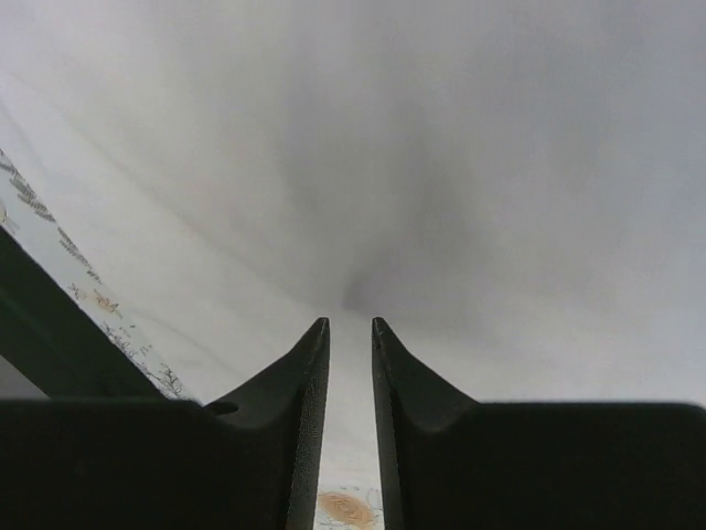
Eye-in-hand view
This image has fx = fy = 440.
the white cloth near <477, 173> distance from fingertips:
0.064 m
